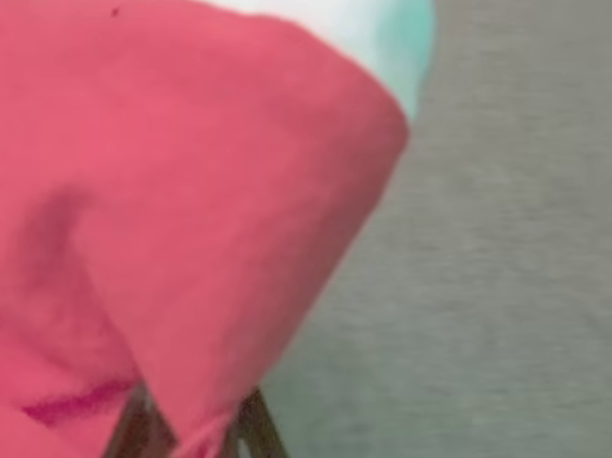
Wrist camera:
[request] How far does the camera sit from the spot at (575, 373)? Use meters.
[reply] 0.193
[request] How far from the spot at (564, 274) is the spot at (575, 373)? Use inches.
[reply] 1.2
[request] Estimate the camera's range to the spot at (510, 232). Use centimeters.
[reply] 21.7
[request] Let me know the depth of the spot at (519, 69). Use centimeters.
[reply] 26.0
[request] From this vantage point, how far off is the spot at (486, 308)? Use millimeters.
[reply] 200
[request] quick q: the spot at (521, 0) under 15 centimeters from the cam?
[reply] no
